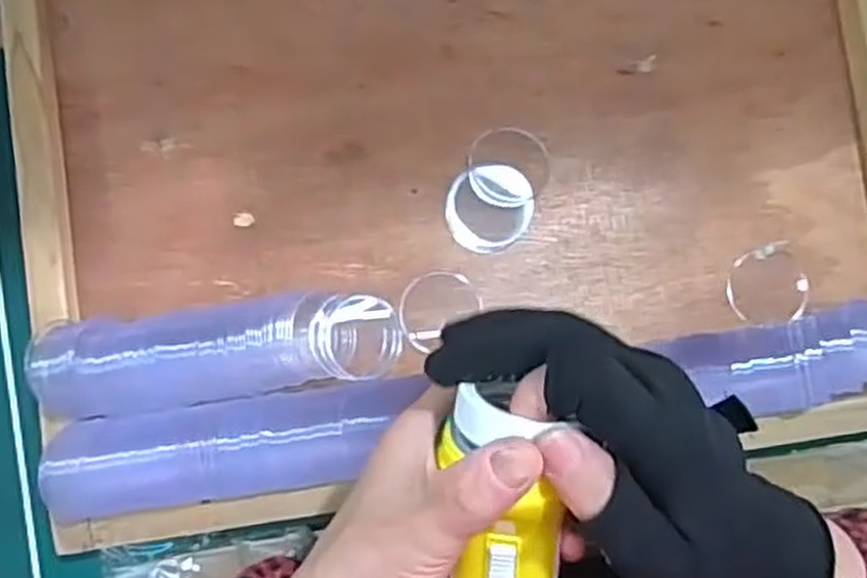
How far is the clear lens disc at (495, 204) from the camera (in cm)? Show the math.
Edge pixels: (443, 209), (535, 209)
Physical size ≈ 5.0 cm
Size in pixels = 535 - 443 = 92 px
Focal length ≈ 810 px
Distance = focal length * physical size / size in pixels = 810 * 5.0 / 92 = 44.0 cm
